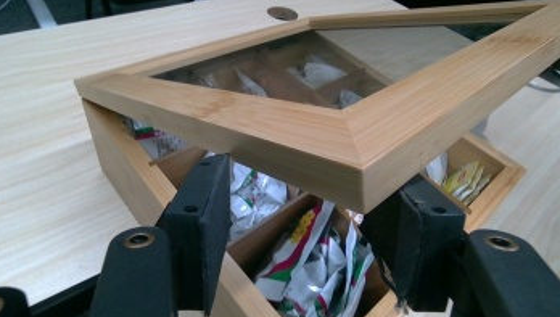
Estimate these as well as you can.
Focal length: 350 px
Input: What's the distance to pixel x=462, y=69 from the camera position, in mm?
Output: It's about 115 mm away.
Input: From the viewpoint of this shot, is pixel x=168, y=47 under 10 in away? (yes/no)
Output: No.
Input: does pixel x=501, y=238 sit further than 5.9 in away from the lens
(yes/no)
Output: No.
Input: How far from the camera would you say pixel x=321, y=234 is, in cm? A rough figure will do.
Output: Its depth is about 20 cm.
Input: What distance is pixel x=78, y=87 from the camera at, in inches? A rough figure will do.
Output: 9 in from the camera.
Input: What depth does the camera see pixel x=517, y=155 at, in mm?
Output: Pixel x=517, y=155 sits about 395 mm away.
